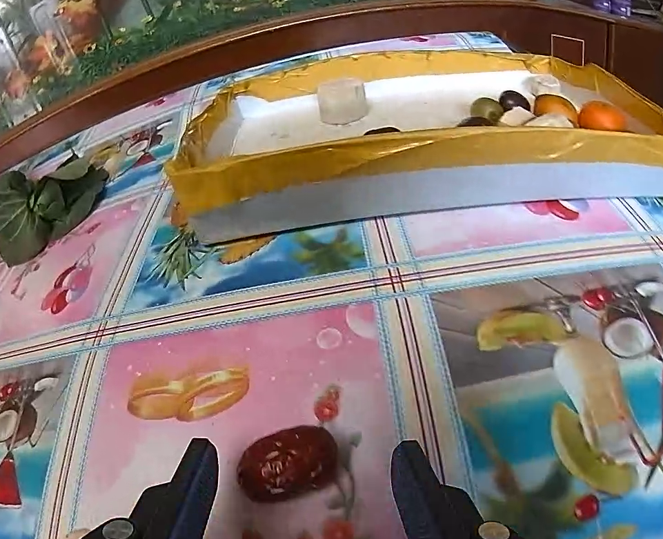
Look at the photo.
Which one is closer up, the gold-edged white box at 419,166 or the dark red date at 287,472?
The dark red date

Which one is closer up, the surface at 599,386 or the surface at 371,295?
The surface at 599,386

Which one is closer up, the surface at 78,328 or the surface at 406,351?
The surface at 406,351

Which one is closer up, the surface at 415,517 or the surface at 590,370?
The surface at 415,517

